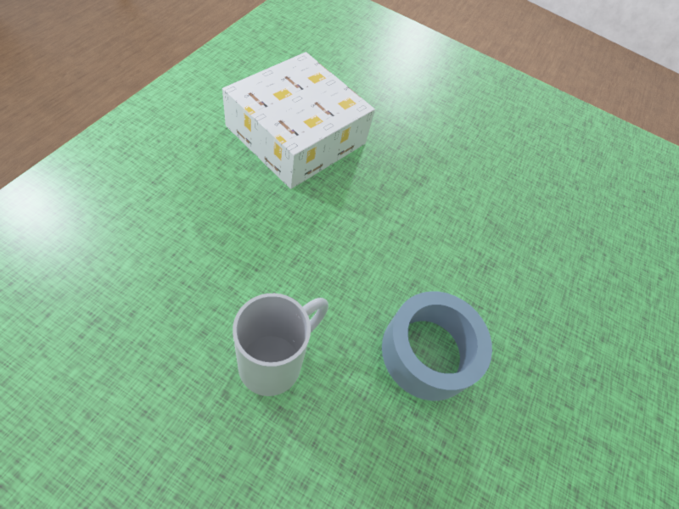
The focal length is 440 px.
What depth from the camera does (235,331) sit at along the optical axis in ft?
1.204

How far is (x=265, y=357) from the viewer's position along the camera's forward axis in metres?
0.461

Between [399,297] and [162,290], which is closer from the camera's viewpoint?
[162,290]

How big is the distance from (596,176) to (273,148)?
1.676 ft

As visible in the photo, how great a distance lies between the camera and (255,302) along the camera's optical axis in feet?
1.273

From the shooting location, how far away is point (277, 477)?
0.410 m

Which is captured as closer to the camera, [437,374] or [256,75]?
[437,374]

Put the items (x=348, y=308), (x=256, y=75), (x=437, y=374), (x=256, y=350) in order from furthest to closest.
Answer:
(x=256, y=75) > (x=348, y=308) > (x=256, y=350) > (x=437, y=374)

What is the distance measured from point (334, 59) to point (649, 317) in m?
0.610

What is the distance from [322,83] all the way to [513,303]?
1.276 ft

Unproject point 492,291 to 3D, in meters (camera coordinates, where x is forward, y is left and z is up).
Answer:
(0.553, -0.194, -0.047)

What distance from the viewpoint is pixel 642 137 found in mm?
764

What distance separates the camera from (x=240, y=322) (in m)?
0.388

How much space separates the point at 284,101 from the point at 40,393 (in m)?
0.427

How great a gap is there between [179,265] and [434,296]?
0.293 metres

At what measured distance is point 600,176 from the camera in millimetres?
695

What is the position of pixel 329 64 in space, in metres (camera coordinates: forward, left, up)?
(0.735, 0.016, 0.321)

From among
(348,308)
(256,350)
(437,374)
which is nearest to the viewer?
(437,374)

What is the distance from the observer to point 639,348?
0.544 meters

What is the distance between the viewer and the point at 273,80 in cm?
59.4

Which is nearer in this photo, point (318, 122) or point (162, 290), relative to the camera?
point (162, 290)

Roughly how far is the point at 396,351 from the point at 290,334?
0.110 metres

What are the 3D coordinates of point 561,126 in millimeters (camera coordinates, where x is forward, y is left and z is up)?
(745, -379, 218)
